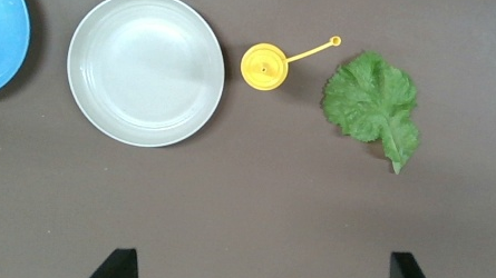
Would you say the green lettuce leaf @ (368, 97) is less than 20 cm from the gripper's fingertips? no
